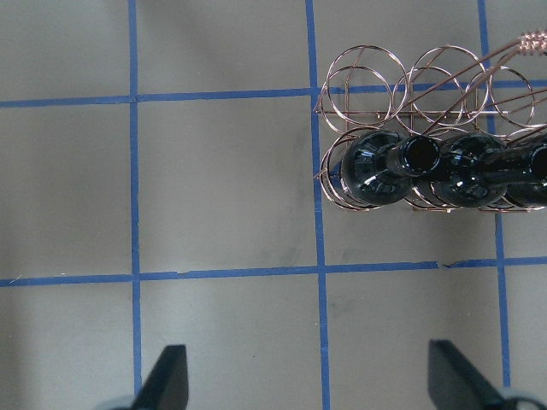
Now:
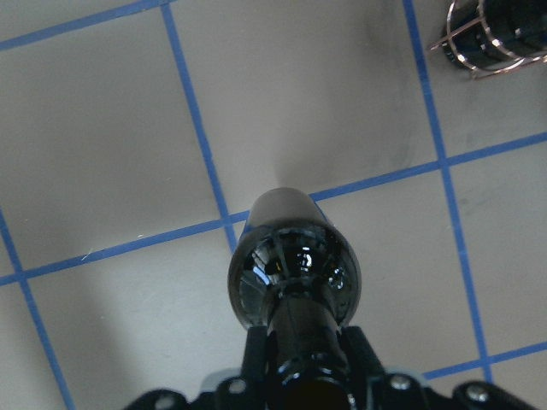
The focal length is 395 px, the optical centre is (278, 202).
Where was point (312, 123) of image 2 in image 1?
[223, 214]
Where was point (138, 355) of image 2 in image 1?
[30, 377]
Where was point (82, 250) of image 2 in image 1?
[12, 275]
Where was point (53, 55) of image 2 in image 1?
[39, 120]
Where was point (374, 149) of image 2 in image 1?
[268, 245]
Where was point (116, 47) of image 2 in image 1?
[88, 124]
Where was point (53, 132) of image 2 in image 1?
[20, 176]
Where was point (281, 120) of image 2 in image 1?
[200, 206]
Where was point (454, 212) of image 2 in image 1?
[323, 312]
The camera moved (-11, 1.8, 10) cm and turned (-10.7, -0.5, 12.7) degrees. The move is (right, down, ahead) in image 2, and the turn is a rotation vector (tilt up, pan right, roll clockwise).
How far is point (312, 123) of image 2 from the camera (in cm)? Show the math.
Match in image 1: (223, 214)
Lens distortion: small
Corrected for the turn = (223, 214) rotated by (10.7, 0.5, -12.7) degrees = (222, 152)
Shift in x = 222 − 312 = -90 px
Pixels from centre = 222 − 278 = -56 px
Depth = (focal length × move right − pixels from centre × move ahead) / shift = (395 × (-11) − (-56) × 10) / (-90) = (-4345 − (-560)) / (-90) = -3785 / (-90) = 42.1 cm
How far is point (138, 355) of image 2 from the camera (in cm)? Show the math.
Match in image 1: (30, 377)
Lens distortion: small
Corrected for the turn = (30, 377) rotated by (10.7, 0.5, -12.7) degrees = (86, 339)
Shift in x = 86 − 138 = -52 px
Pixels from centre = 86 − 278 = -192 px
Depth = (focal length × move right − pixels from centre × move ahead) / shift = (395 × (-11) − (-192) × 10) / (-52) = (-4345 − (-1920)) / (-52) = -2425 / (-52) = 46.6 cm
